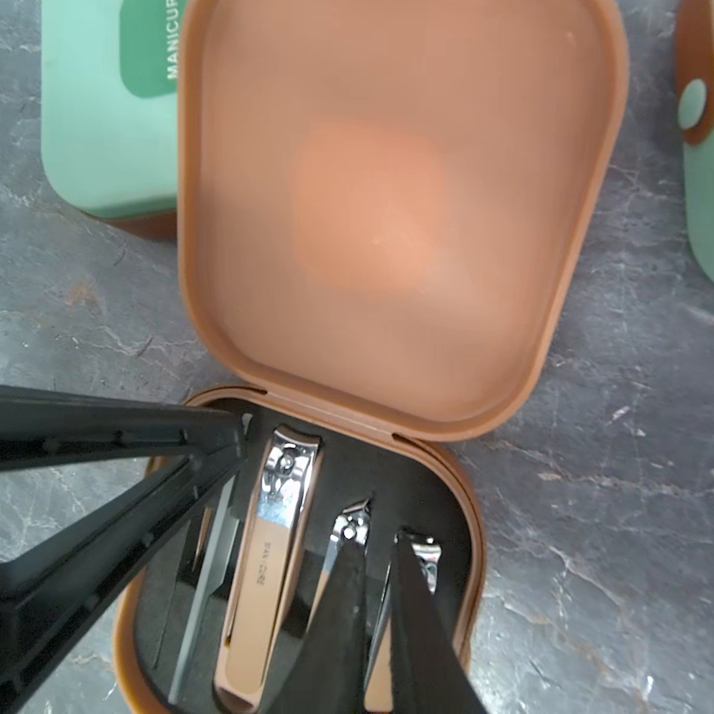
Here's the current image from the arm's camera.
Aligning the TCP with the closed mint case at pixel (x=101, y=124) requires a shift to the left.
In the gripper's forward direction, the gap from the tips to the closed mint case at pixel (x=101, y=124) measures 0.089 meters.
In the camera picture, the vertical way to aim at the closed mint case at pixel (x=101, y=124) is up.
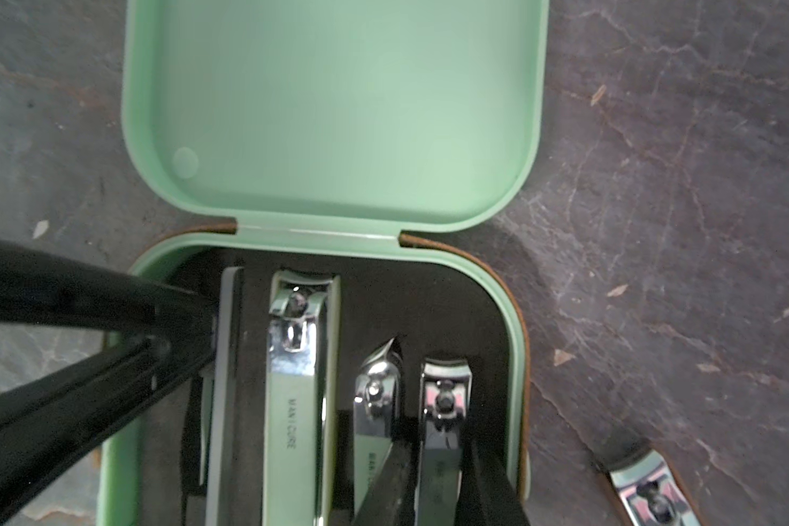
Aligning the TCP with the open mint case at pixel (x=327, y=92) requires a shift to the left.
In the gripper's forward direction, the gap from the tips to the small clipper at pixel (x=441, y=398) measures 0.009 meters.
In the camera picture, the vertical way to aim at the open mint case at pixel (x=327, y=92) is up.
